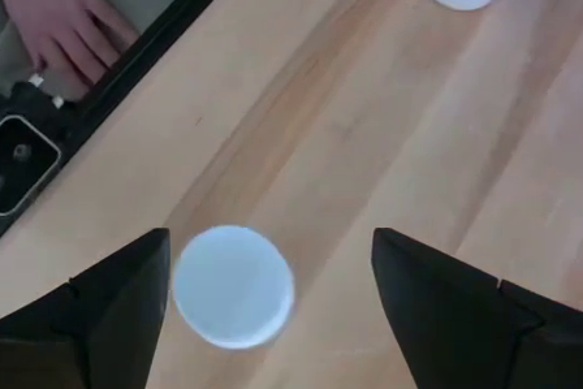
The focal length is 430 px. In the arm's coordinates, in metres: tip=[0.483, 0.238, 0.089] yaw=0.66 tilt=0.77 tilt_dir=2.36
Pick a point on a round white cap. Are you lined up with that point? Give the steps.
Round white cap: pixel (232, 285)
Where the gripper would land if lowered straight down: (286, 276)
Gap right in the picture ~ -0.017 m
Gap up in the picture ~ -0.003 m
Picture right, in the arm's axes = (cos(yaw), sin(yaw)) = (cos(0.66), sin(0.66)) = (0.790, 0.613)
Picture up, in the arm's axes = (-sin(yaw), cos(yaw)) = (-0.613, 0.790)
Move = gap right * picture right + gap up * picture up = -0.017 * (0.790, 0.613) + (-0.003) * (-0.613, 0.790) = (-0.012, -0.013) m
Goal = tip + move = (0.483, 0.238) + (-0.012, -0.013) = (0.471, 0.225) m
Distance to move = sqrt((-0.012)**2 + (-0.013)**2) = 0.018 m
Lined up (within 0.02 m)? 0.018 < 0.02, so yes
